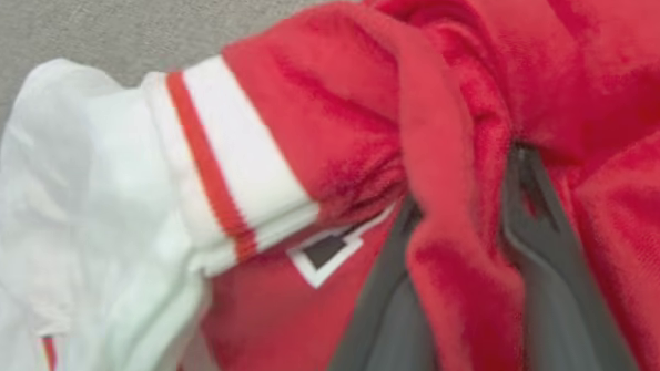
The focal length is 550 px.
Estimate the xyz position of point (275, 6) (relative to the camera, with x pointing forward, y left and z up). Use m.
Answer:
(0.240, 0.024, 0.079)

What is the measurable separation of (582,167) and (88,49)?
0.24 m

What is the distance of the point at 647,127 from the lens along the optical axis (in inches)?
3.37

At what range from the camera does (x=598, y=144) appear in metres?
0.09

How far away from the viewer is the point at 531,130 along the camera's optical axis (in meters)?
0.09

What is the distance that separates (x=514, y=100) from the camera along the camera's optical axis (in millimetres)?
85

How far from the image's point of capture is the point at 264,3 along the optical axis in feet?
0.79

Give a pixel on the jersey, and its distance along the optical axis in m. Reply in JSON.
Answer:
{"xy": [616, 101], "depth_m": 0.084}

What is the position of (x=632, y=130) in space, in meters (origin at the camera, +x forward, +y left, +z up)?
(0.086, -0.052, 0.009)

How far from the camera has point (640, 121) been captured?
8.5 centimetres

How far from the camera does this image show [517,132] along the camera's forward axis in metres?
0.09

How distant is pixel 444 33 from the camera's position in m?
0.09
